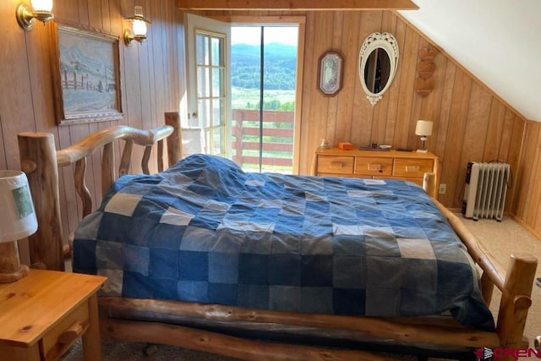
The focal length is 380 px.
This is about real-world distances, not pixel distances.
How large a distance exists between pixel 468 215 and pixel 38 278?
3943mm

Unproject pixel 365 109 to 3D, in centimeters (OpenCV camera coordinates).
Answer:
(105, -78, 416)

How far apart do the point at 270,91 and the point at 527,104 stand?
2887 mm

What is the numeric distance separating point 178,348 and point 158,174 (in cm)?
96

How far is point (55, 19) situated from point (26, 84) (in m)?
0.41

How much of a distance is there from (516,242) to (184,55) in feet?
11.6

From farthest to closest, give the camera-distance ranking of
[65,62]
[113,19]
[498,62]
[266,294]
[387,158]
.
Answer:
[387,158]
[498,62]
[113,19]
[65,62]
[266,294]

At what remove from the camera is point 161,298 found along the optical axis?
5.69ft

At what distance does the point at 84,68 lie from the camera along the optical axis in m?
2.27

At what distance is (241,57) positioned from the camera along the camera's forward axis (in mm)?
5004

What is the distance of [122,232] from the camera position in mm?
1746

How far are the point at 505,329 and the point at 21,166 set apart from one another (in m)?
2.06

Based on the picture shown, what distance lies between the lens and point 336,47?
4.06m

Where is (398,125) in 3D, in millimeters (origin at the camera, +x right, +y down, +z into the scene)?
(1409, -605, 4145)

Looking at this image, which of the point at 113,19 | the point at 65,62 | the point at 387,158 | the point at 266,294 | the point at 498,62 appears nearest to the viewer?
the point at 266,294

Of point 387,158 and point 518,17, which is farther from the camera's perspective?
point 387,158

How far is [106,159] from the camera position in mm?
2080

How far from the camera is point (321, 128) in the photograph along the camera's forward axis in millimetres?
4273

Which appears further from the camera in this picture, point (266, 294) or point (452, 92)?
point (452, 92)

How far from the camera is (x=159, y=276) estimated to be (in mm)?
1713

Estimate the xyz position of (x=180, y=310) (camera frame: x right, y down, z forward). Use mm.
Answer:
(-407, 588, 1701)

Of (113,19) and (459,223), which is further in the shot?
(113,19)

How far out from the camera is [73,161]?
1784 millimetres
